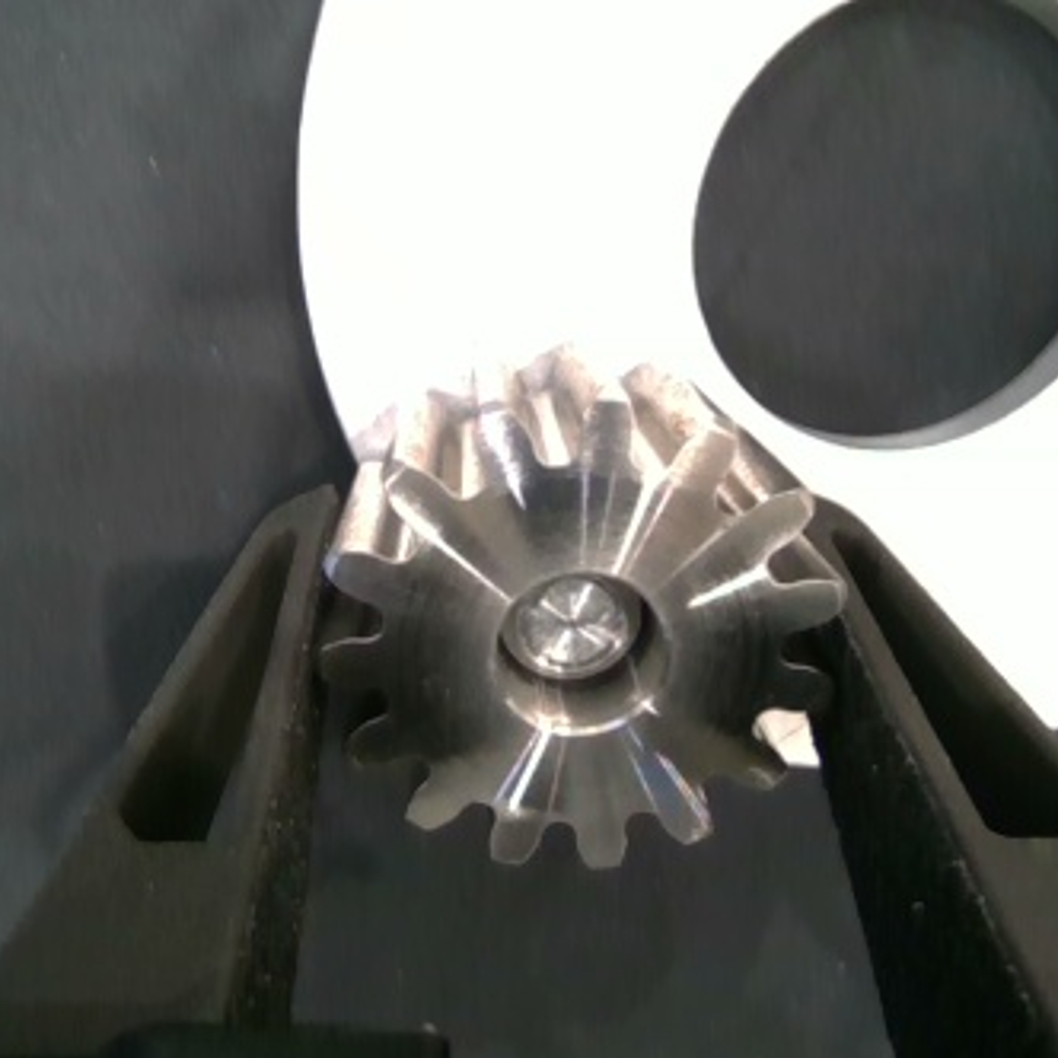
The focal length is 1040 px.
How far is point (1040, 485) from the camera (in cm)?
12.6
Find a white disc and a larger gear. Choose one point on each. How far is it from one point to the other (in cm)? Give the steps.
White disc: at (476, 221), depth ≈ 11.7 cm
Larger gear: at (572, 623), depth ≈ 9.9 cm
Offset across the image ≈ 4.5 cm
Depth offset = 11.7 − 9.9 = 1.8 cm
Straight-line distance = √(offset across the image² + depth offset²) = √(4.5² + 1.8²) = 4.8 cm
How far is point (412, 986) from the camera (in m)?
0.167
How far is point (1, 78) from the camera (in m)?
0.123
